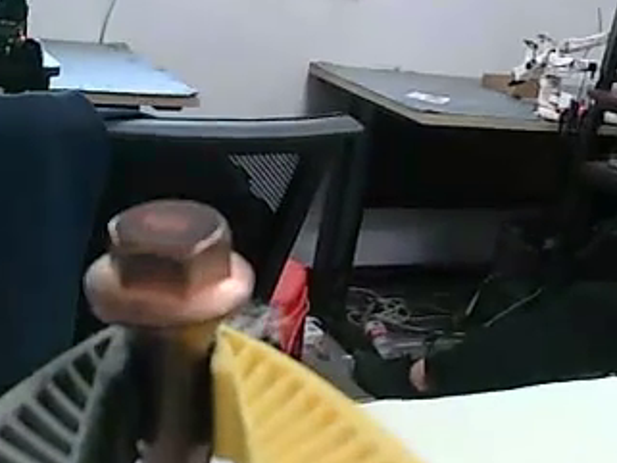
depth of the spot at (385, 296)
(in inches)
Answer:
~106.6 in.
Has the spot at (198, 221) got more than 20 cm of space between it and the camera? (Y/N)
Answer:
N.
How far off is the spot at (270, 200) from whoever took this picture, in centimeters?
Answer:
~91.7 cm.
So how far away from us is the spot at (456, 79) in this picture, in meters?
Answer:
~2.758 m.
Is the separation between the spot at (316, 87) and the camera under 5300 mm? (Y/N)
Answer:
Y.
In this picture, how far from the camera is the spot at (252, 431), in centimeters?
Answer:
~9.9 cm.
